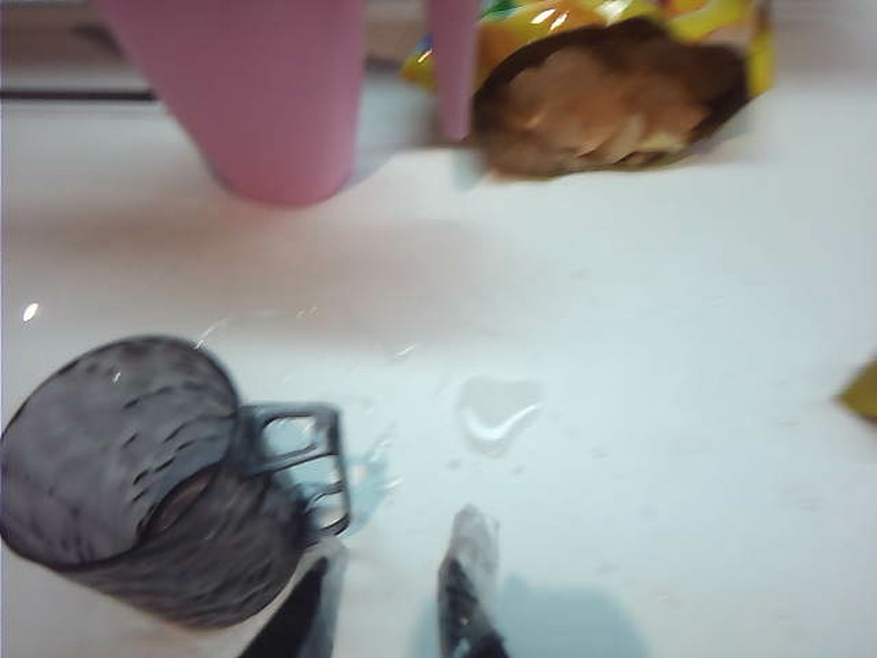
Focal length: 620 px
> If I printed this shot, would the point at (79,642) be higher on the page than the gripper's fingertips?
no
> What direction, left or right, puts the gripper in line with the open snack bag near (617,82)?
right
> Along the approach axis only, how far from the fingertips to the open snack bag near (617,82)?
339 millimeters
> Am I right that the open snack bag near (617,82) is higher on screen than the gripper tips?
yes
